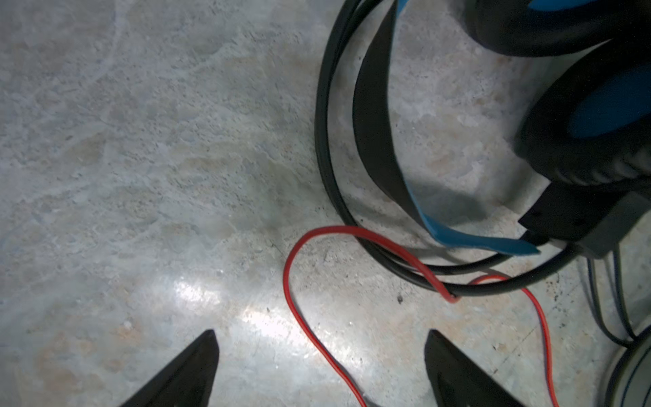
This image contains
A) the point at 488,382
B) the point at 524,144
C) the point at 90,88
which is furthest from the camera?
the point at 524,144

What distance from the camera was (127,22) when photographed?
0.120m

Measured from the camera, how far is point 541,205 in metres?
0.151

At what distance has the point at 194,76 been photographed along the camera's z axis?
0.128 m

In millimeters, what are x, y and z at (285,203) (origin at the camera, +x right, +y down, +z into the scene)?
(-22, -3, 143)

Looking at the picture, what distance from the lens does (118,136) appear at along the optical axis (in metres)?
0.124

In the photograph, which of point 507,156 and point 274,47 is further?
point 507,156

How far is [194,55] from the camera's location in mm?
127

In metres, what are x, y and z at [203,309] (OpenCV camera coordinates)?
(-0.072, 0.057, 0.141)

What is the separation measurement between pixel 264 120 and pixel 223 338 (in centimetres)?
12.9

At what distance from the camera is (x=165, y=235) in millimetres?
133

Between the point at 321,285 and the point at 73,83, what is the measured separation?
0.172 metres

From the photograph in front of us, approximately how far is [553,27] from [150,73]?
0.229m

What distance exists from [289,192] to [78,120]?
11.5cm

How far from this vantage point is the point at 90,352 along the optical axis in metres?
0.131

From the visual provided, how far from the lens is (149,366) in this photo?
0.453ft

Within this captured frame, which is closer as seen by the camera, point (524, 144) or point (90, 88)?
point (90, 88)
